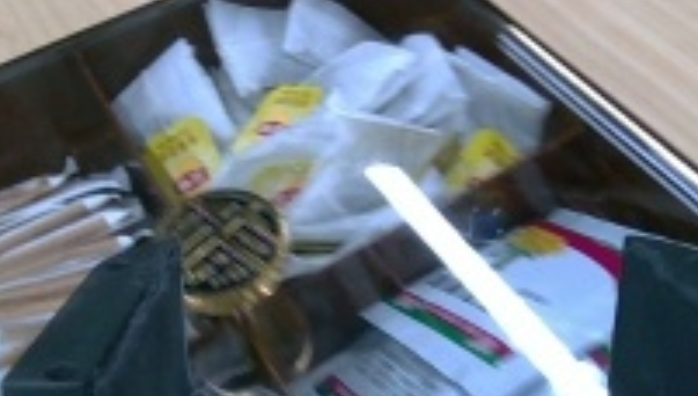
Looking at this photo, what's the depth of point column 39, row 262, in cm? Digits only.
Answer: 22.6
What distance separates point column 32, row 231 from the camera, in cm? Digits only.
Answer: 23.7
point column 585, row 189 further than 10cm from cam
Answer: yes
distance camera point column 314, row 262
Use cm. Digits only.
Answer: 21.2
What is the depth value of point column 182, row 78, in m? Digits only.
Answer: 0.267
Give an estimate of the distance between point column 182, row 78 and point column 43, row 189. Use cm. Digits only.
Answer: 6.1
